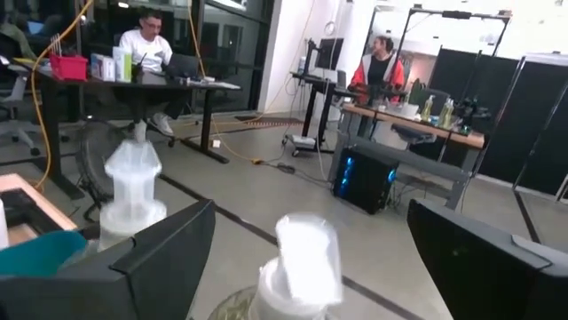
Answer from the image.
**Question:** What's the depth of pixel (87,116) in this frame? Reply in plain English.
**Answer:** Close to 3.02 meters.

**Question:** Find which of pixel (432,31) and pixel (119,140) lies farther from the camera. Reply in plain English.
**Answer:** Pixel (432,31) is the farther one.

**Question:** Which has the lower depth value, pixel (397,153) or pixel (159,235)? Reply in plain English.
**Answer:** Pixel (159,235) is in front.

**Question:** Pixel (319,196) closer than 2 meters to the lens? Reply YES or NO.
**Answer:** NO

**Question:** How far into the scene is pixel (350,178), counting from the camera? Reply in plain English.
**Answer:** I'd estimate 2.60 meters.

**Question:** how far is pixel (432,31) from pixel (397,153) in real life
Reply in plain English.
**Answer:** About 1.89 meters, straight-line.

